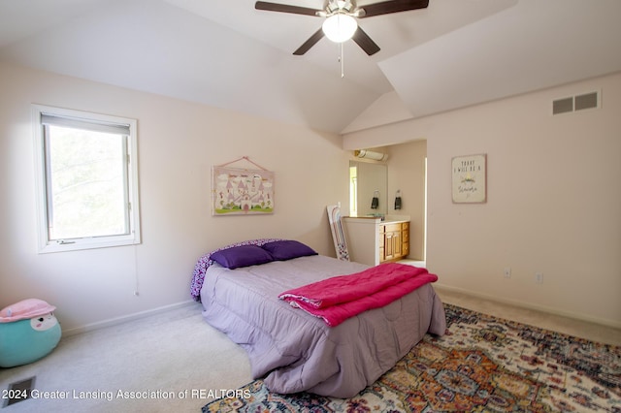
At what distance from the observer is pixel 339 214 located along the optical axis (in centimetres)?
507

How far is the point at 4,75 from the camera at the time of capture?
238 centimetres

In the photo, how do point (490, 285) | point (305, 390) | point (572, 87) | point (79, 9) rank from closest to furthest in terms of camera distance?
point (305, 390)
point (79, 9)
point (572, 87)
point (490, 285)

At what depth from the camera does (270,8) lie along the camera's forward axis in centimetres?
195

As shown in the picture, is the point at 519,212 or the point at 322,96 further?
the point at 322,96

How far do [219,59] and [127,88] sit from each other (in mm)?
1014

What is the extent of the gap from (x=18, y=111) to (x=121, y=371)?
237 cm

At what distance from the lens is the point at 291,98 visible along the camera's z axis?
12.9ft

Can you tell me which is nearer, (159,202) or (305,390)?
(305,390)

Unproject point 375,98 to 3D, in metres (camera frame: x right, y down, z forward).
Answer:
(1.05, -1.73, 4.48)

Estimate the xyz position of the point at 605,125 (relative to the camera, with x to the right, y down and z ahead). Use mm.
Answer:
(2924, -802, 2777)

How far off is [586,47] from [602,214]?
1.60 metres

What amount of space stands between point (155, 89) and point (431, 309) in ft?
11.9

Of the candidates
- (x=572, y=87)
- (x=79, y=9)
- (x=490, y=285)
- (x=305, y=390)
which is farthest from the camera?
(x=490, y=285)

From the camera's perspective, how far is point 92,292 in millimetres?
2789

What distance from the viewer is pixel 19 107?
244 centimetres

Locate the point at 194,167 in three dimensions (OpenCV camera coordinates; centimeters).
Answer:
(-141, -48, 342)

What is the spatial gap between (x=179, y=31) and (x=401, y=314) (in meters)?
3.17

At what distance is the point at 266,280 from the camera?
8.68 ft

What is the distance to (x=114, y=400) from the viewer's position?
179 centimetres

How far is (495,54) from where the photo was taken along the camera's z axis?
2844mm

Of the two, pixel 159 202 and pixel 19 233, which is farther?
pixel 159 202

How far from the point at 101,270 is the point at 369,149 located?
189 inches
